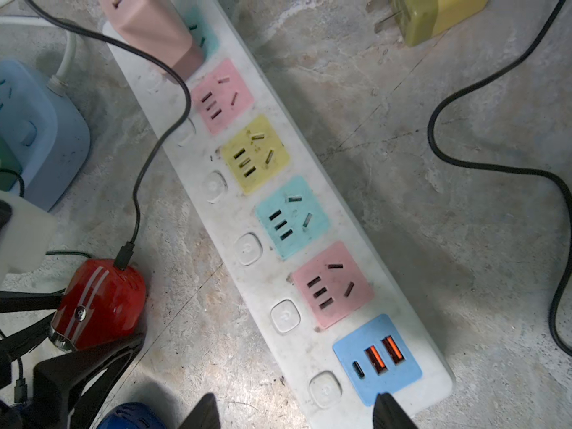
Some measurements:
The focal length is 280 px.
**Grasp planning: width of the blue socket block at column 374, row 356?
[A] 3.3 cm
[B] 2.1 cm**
A

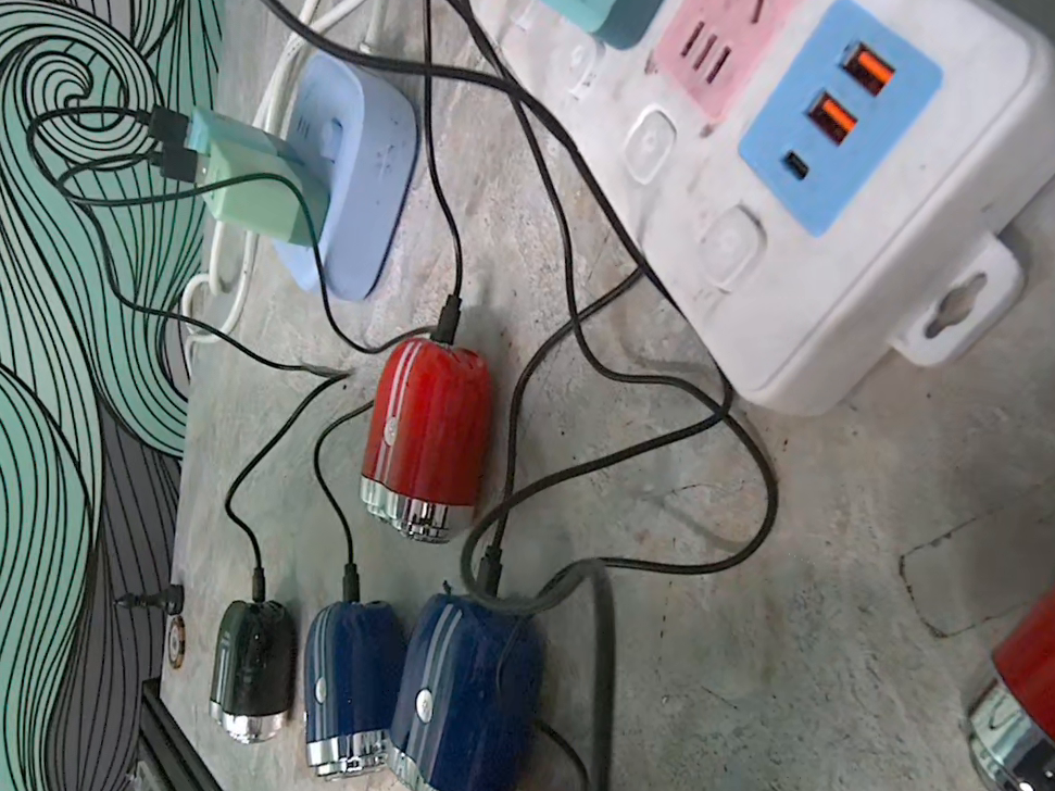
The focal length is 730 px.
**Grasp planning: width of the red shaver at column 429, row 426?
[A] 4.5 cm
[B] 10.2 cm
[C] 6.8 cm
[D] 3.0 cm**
A

